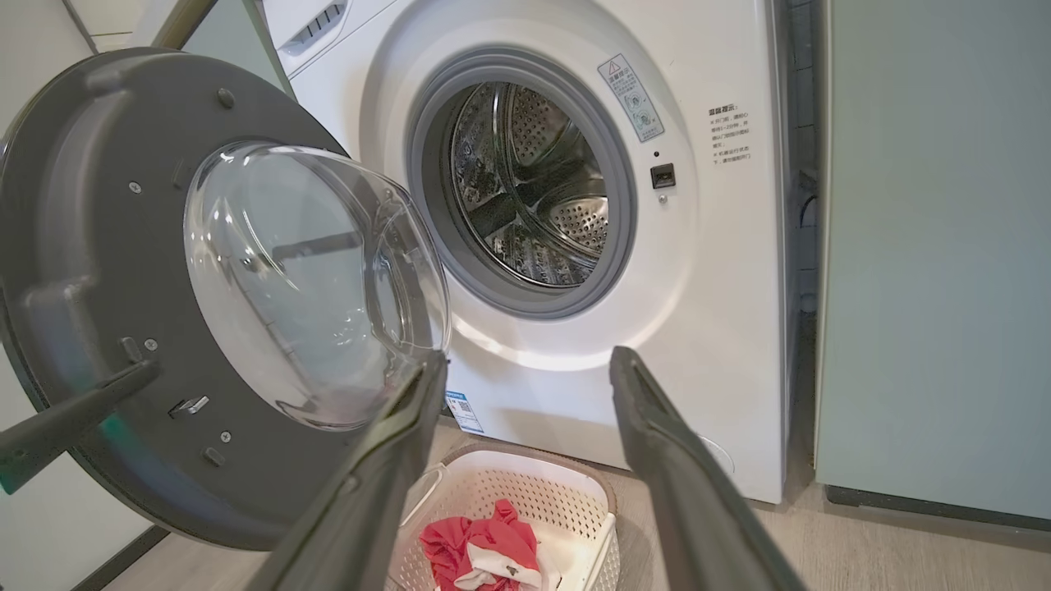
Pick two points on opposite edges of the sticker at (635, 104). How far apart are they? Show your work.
Real size ≈ 8.3 cm
Edge pixels: (609, 60), (655, 137)
Size in the image = √((655 - 609)² + (137 - 60)²) = 90 px
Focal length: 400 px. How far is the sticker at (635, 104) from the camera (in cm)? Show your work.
Depth = focal length · real size / size in the image = 400 · 8.3 / 90 = 36.9 cm
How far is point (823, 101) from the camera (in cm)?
30.5
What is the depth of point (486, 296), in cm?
62.6
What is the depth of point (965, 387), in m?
0.354
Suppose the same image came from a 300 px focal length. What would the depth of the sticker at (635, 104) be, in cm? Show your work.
Depth = focal length · real size / size in the image = 300 · 8.3 / 90 = 27.7 cm
